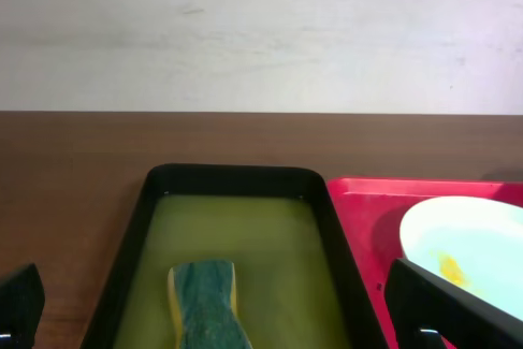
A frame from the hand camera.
1. Which direction, left or right, aligns the end effector with the red tray located at column 372, row 200?
To bring the tool in line with the red tray located at column 372, row 200, nudge it right.
2. how far do the fingers have to go forward to get to the red tray located at column 372, row 200
In cm, please.
Only counting the approach direction, the red tray located at column 372, row 200 is forward of the fingertip plane by 26.9 cm.
